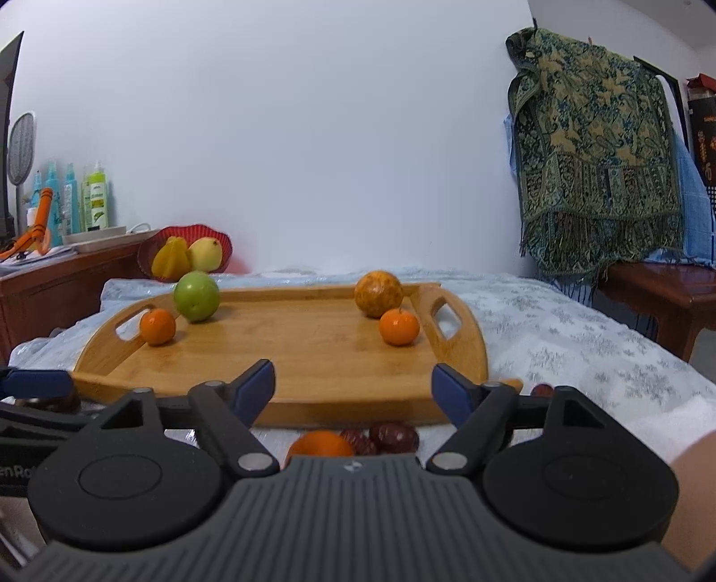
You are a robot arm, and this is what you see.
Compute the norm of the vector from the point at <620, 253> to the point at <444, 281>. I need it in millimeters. 484 mm
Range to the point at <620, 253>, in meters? 0.613 m
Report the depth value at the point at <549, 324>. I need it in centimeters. 34.8 cm
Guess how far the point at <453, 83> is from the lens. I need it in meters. 0.695 m
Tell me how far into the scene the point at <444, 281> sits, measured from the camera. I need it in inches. 22.8 in
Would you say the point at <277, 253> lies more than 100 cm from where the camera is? no
